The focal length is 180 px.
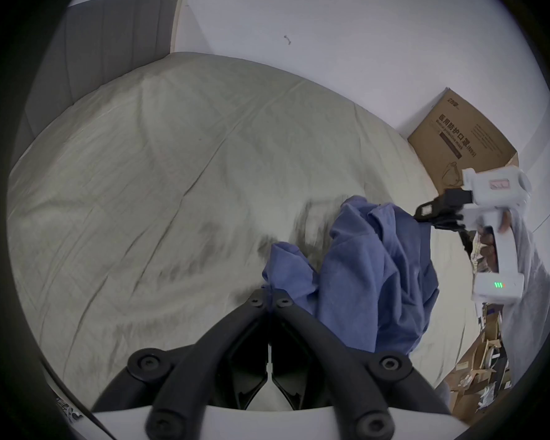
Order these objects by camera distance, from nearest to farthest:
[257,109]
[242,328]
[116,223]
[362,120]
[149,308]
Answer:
1. [242,328]
2. [149,308]
3. [116,223]
4. [257,109]
5. [362,120]

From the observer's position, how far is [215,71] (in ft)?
1.407

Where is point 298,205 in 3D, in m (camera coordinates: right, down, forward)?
(0.033, -0.020, 0.244)

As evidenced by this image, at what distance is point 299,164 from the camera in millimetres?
290

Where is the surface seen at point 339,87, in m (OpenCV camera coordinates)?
(0.351, -0.696, 0.714)

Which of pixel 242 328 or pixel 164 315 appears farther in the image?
pixel 164 315

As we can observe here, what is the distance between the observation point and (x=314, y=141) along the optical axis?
348mm

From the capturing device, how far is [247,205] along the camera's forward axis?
21.7cm

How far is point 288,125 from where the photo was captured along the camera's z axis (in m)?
0.347

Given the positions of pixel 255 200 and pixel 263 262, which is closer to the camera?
pixel 263 262

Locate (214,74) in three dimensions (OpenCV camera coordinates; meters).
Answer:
(-0.189, -0.461, 0.409)

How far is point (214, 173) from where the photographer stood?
0.223 metres

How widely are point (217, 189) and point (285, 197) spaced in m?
0.092

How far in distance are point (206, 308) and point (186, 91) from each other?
449 millimetres

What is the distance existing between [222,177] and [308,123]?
0.939 feet

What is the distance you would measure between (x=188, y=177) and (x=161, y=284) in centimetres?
13.6

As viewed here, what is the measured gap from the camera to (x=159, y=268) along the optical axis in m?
0.147

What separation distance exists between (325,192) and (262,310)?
23.3cm

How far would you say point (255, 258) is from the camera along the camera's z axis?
18.9 cm

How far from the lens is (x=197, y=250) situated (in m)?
0.171

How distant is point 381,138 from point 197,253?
73.0cm

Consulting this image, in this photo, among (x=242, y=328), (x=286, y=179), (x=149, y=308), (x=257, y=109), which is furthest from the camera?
(x=257, y=109)

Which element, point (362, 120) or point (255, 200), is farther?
point (362, 120)
